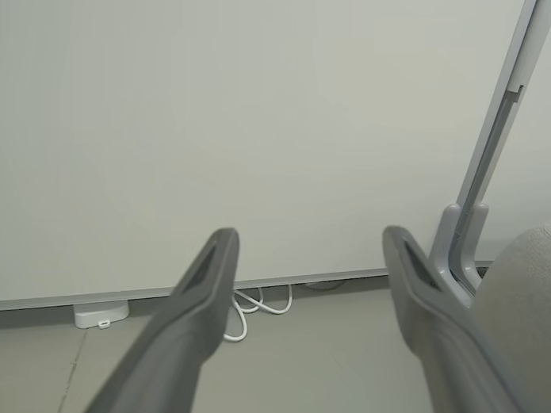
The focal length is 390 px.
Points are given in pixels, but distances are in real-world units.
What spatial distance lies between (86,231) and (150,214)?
10.3 centimetres

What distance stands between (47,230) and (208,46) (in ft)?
1.252

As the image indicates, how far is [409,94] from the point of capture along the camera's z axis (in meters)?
0.660

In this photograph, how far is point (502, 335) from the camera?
55.8 cm

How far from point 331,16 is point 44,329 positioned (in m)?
0.736

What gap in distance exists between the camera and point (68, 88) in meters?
0.557

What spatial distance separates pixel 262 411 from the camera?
24.38 inches

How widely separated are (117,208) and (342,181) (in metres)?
0.387

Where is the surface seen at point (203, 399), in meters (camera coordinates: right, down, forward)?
(-0.115, 0.310, 0.633)

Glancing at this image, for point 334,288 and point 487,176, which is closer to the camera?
point 487,176

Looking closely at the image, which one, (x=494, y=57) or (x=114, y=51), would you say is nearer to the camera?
(x=114, y=51)

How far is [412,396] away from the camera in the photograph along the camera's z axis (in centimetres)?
65.1

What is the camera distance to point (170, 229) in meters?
0.691

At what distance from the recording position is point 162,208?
2.193 feet

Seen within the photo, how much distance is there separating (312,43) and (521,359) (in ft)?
1.848

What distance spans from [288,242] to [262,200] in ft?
0.369

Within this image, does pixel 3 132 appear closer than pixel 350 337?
Yes

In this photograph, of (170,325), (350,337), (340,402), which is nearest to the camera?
(170,325)

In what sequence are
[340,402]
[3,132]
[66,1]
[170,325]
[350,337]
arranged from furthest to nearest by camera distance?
[350,337]
[340,402]
[3,132]
[66,1]
[170,325]

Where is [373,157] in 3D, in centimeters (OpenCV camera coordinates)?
(18.3, -9.2, 70.7)

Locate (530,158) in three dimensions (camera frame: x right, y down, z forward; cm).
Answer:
(55.8, -10.5, 78.4)

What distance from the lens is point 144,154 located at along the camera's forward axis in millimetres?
621

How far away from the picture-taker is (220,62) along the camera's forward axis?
1.895ft
